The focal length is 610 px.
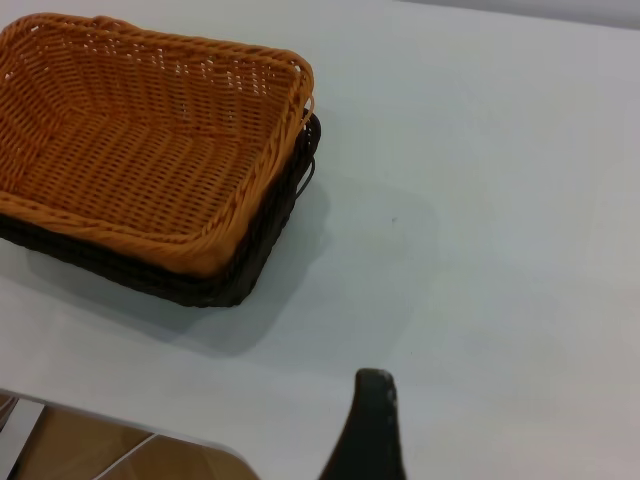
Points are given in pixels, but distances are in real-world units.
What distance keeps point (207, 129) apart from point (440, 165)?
228 mm

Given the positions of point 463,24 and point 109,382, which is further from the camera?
point 463,24

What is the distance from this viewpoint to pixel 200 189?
21.14 inches

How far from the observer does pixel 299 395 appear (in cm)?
48.1

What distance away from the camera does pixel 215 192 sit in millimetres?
533

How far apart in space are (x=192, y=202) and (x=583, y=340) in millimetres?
346

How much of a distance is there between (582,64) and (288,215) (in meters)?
0.376

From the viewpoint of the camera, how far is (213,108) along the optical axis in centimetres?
55.0

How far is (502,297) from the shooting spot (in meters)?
0.518

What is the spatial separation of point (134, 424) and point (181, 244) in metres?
0.166

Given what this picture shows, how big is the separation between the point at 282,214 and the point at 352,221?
9.9 centimetres

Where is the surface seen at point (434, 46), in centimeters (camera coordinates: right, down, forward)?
(13.6, -22.7, 69.8)

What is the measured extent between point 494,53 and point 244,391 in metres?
0.464

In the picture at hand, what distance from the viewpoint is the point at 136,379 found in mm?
496

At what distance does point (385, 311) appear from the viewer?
517 millimetres

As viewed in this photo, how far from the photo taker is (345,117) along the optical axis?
64.4 cm

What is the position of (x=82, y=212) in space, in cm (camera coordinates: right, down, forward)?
(-20.5, -2.9, 54.1)

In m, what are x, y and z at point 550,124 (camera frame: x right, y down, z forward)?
(0.239, -0.123, 0.623)

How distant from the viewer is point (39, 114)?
58.7 cm

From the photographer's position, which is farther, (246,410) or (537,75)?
(537,75)
